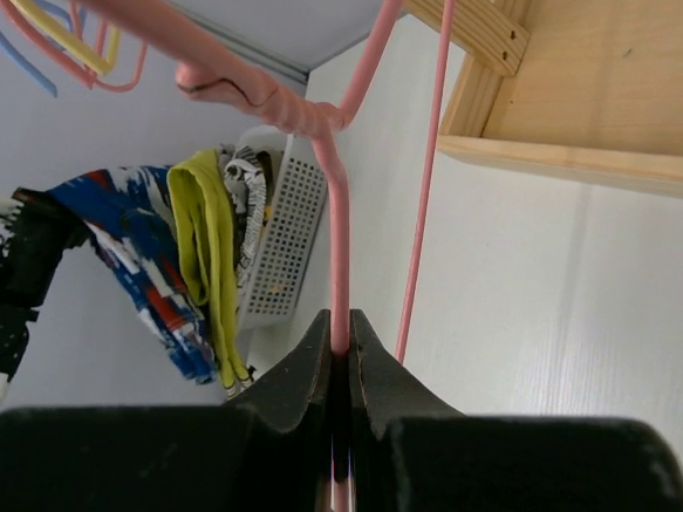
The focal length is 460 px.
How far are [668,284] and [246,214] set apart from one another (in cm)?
50.7

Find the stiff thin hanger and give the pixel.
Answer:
(337, 217)

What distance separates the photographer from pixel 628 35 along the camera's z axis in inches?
14.60

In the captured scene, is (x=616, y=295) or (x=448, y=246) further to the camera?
(x=448, y=246)

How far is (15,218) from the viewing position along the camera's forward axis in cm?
57.3

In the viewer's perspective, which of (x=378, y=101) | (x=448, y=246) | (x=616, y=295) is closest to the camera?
(x=616, y=295)

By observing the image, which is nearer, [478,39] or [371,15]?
[478,39]

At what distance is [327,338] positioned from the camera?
0.380ft

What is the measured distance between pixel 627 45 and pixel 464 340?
29.7cm

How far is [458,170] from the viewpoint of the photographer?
516 millimetres

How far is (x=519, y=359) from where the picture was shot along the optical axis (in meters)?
0.399

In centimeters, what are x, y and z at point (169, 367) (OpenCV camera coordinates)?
(-34.2, 22.1, 91.9)

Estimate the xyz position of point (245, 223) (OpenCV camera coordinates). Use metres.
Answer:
(-0.134, -0.046, 0.647)

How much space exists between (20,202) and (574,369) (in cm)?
64.4

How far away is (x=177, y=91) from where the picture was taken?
2.908 feet

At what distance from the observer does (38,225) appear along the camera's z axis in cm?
57.7

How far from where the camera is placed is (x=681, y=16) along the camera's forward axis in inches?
13.34

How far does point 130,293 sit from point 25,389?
1.220ft
